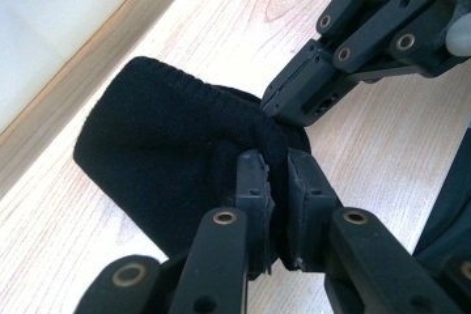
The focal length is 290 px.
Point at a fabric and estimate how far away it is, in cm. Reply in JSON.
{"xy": [172, 126], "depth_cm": 9.0}
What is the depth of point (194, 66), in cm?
16.8
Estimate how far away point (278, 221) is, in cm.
9.3
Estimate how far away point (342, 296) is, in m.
0.064
